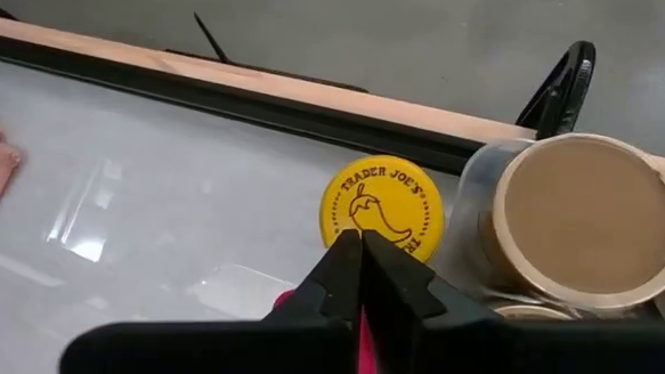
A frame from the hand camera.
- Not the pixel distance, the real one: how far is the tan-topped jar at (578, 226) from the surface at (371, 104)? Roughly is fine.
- Close to 172 mm.
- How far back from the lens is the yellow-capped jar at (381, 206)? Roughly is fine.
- 144 mm from the camera.
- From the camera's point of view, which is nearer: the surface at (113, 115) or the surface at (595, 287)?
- It looks like the surface at (595, 287) is nearer.
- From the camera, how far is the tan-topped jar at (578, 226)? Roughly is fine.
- Approximately 125 mm.
